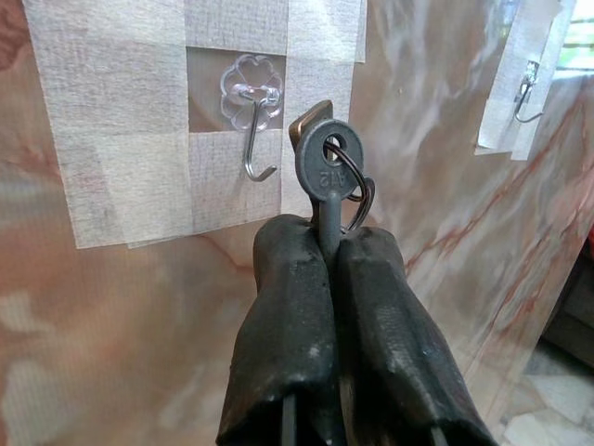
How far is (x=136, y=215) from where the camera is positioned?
0.359 feet

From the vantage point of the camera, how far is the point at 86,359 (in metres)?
0.117

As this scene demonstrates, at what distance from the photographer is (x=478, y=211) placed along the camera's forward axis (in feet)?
0.878

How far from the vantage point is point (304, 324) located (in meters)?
0.060

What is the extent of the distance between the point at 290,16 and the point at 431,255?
17.9 centimetres

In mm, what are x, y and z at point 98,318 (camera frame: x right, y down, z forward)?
(-61, 29, 114)

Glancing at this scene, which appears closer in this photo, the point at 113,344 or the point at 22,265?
the point at 22,265

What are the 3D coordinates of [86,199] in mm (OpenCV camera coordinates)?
(-56, -7, 99)

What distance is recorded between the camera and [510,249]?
356 millimetres

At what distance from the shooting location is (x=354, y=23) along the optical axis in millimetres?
131

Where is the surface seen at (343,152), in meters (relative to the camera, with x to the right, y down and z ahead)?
(0.011, -0.017, 0.088)

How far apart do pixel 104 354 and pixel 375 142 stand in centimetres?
13.1

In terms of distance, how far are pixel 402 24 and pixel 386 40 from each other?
10mm

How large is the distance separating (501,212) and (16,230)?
313 mm

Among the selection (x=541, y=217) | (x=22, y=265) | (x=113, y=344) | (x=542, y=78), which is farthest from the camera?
(x=541, y=217)

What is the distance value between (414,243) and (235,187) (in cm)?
13.5

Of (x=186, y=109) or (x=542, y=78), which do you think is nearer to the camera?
(x=186, y=109)

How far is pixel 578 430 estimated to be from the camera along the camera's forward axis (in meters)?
1.084

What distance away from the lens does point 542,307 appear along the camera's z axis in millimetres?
587

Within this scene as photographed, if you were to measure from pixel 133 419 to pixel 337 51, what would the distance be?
0.152 metres

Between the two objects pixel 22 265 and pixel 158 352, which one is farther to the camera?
pixel 158 352

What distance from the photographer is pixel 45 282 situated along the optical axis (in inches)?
3.97

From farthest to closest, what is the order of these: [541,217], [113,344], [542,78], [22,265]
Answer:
[541,217] → [542,78] → [113,344] → [22,265]
